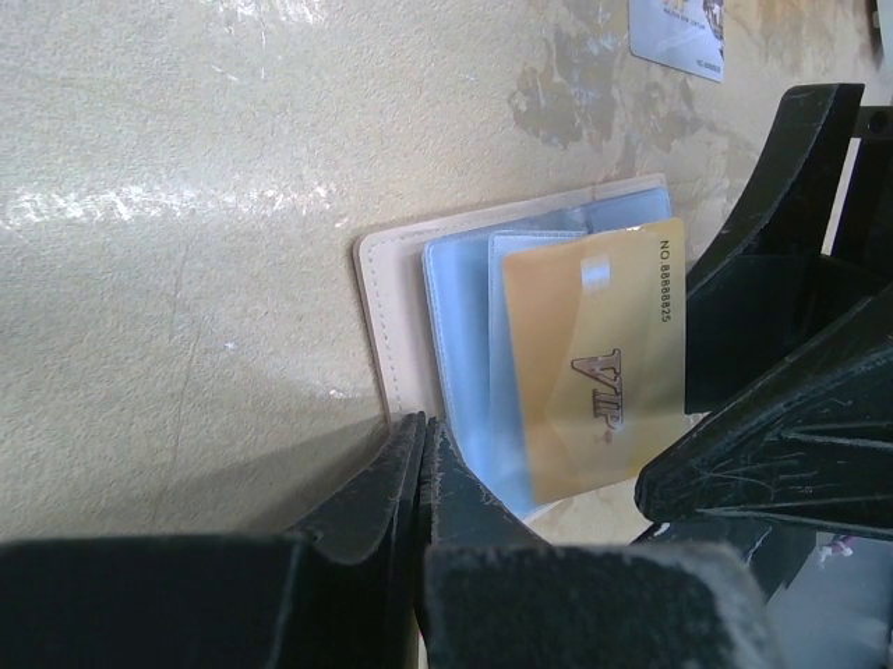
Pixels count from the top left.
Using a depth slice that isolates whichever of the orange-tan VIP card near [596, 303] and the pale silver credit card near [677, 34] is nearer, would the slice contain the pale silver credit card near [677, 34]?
no
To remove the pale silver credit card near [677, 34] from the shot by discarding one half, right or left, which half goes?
right
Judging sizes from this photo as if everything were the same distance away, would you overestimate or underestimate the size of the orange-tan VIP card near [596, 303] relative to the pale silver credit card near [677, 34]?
overestimate
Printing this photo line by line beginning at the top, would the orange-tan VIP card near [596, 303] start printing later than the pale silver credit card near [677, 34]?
yes
